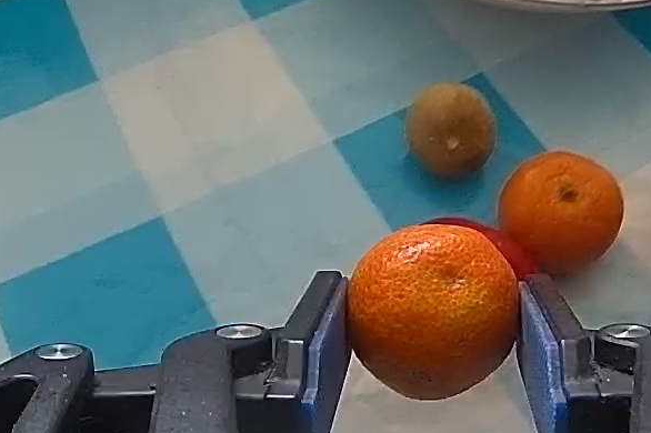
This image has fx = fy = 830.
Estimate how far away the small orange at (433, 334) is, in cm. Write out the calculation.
Physical size ≈ 3.1 cm
Endpoints: (433, 225), (433, 399)
Size in pixels = 399 − 225 = 174 px
Depth = focal length × physical size ÷ size in pixels = 830 × 3.1 ÷ 174 = 14.8 cm
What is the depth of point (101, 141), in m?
0.241
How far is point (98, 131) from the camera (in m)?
0.243
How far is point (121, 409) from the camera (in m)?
0.092
